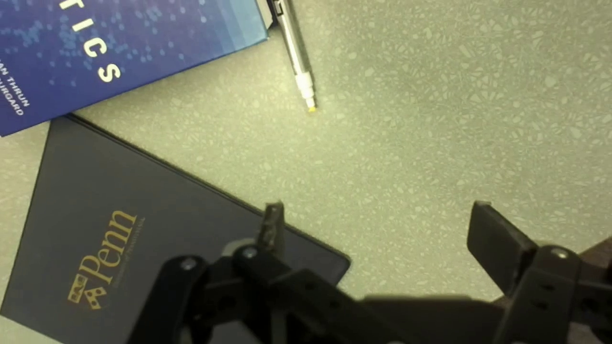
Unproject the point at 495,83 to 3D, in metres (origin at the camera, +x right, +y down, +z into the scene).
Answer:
(0.129, -0.062, 0.241)

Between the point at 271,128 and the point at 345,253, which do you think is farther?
the point at 345,253

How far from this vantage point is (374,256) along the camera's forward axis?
319mm

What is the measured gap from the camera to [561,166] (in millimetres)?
259

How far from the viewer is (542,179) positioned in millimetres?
266

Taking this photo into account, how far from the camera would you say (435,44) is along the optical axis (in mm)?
236

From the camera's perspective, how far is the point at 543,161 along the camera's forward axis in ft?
0.851

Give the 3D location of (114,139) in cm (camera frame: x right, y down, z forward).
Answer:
(-16.5, -2.9, 30.0)

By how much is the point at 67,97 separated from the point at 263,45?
146 mm

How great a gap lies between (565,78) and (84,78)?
1.074 feet

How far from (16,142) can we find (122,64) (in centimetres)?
16.7

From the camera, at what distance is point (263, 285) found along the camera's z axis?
0.323ft

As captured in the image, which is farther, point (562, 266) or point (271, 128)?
point (271, 128)

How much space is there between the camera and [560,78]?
0.234 meters

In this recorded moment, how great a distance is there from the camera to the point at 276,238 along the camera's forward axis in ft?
0.425

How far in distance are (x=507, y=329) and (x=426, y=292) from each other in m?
0.274

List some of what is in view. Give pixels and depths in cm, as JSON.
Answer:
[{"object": "table", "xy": [454, 110], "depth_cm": 25.3}, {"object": "white pen", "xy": [295, 49], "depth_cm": 24.6}, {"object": "blue book", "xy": [157, 33], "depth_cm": 22.3}]

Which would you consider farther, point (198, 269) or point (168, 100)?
point (168, 100)
